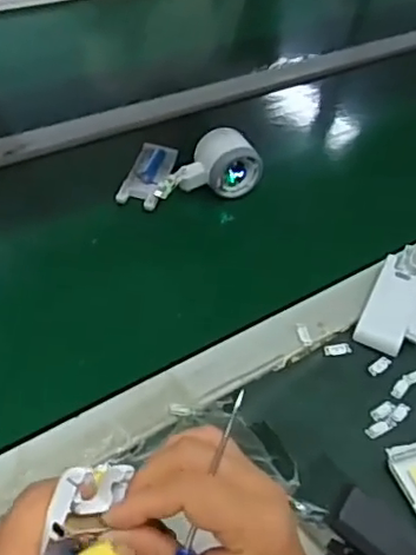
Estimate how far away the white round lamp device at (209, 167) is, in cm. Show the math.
Opposite edges: (117, 191), (262, 170)
Physical span ~ 15.2 cm
Span in pixels = sqrt((262 - 117)**2 + (191 - 170)**2) = 147 px
Focal length ~ 660 px
Depth = focal length * physical span / span in pixels = 660 * 15.2 / 147 = 68.2 cm
